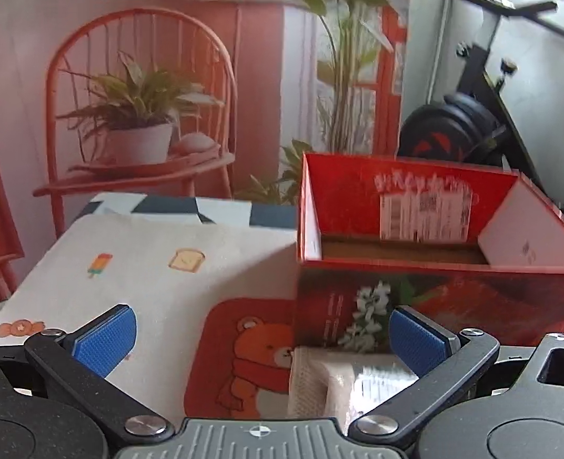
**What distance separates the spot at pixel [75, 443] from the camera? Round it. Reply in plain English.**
Somewhere near 5 cm.

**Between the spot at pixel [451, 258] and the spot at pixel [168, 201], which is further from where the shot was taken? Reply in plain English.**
Farther: the spot at pixel [168, 201]

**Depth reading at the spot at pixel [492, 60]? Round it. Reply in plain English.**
The spot at pixel [492, 60] sits about 103 cm away.

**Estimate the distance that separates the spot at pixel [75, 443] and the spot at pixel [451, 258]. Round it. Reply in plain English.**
53 cm

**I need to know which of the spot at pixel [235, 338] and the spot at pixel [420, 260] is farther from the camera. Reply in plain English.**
Looks like the spot at pixel [420, 260].

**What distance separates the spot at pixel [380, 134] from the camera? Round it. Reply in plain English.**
It's roughly 107 cm from the lens.

